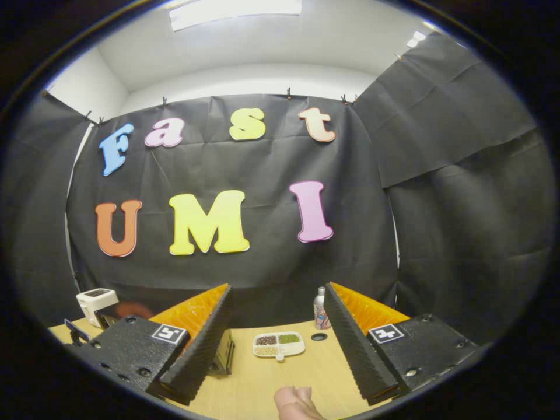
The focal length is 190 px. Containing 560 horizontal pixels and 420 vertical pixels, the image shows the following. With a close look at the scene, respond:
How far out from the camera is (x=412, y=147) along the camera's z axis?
654 millimetres

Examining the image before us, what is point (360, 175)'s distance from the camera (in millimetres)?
915

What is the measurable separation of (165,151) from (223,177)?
35.3 centimetres

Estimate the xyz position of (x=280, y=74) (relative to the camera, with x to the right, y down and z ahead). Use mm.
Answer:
(19, -1493, 1375)

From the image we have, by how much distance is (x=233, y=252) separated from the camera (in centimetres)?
75.7

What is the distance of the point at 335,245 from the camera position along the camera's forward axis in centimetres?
83.4

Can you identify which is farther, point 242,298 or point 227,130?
point 227,130

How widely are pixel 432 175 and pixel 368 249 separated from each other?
0.506 m

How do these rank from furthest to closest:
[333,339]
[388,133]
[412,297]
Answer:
1. [388,133]
2. [412,297]
3. [333,339]

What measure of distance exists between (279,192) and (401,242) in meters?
0.669

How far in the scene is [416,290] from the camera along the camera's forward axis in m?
0.653

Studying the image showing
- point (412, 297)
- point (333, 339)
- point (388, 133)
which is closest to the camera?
point (333, 339)

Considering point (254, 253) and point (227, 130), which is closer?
point (254, 253)

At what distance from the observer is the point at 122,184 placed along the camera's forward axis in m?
0.685

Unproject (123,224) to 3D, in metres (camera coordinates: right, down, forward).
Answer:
(-0.727, 0.074, 0.655)

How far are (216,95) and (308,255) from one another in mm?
1125

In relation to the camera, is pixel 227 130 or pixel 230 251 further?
pixel 227 130

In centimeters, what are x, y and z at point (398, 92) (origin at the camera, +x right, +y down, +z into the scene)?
(58.4, -65.9, 60.6)

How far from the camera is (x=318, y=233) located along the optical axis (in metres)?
0.811

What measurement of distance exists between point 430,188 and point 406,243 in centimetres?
33.2

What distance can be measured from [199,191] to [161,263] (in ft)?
1.337

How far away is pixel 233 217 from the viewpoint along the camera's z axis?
79.8 cm
